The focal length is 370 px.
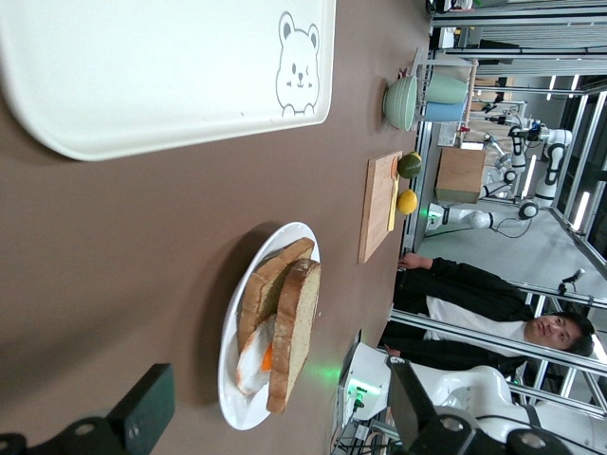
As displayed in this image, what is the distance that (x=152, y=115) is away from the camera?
0.231 m

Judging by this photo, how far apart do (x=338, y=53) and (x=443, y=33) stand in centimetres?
104.6

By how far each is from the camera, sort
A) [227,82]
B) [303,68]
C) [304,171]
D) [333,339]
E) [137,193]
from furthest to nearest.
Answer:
[333,339] → [304,171] → [303,68] → [227,82] → [137,193]

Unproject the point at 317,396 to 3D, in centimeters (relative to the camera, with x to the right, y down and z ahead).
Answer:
(2.1, 33.1, 73.4)

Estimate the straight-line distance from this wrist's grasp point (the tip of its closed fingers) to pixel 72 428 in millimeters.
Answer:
83

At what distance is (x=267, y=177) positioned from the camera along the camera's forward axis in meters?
0.387

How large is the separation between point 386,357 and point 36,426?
0.861 meters

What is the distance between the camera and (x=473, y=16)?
3.837 feet

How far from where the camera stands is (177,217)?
27.2cm

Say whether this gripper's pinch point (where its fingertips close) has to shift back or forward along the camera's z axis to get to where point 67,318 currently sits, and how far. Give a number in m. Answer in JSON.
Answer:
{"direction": "forward", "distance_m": 0.040}

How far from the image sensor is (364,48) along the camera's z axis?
614mm

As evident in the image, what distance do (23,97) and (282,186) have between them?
0.278m

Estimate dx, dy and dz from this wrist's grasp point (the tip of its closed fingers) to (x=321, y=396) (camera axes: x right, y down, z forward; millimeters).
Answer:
(41, 283, 602)

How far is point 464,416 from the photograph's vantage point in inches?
4.30

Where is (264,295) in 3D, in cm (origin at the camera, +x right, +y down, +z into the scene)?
(-4.0, 6.0, 34.9)

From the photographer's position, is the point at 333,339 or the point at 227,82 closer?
the point at 227,82

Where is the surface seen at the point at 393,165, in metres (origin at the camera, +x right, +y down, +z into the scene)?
(0.223, -0.171, 0.945)

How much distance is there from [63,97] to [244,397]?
12.53 inches

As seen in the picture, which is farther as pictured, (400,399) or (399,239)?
(399,239)

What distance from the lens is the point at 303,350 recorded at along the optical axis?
42.3 centimetres

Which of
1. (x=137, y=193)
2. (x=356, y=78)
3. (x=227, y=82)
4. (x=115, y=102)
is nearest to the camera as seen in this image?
(x=115, y=102)

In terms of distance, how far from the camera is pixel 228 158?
317 mm

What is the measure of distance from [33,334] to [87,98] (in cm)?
12.5

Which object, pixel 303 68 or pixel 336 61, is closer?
pixel 303 68

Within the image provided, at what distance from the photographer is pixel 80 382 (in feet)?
0.716

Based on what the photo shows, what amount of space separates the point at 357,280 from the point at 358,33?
0.525 m

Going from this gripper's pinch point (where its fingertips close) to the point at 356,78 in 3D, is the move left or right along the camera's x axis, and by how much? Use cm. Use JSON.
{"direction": "right", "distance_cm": 9.2}
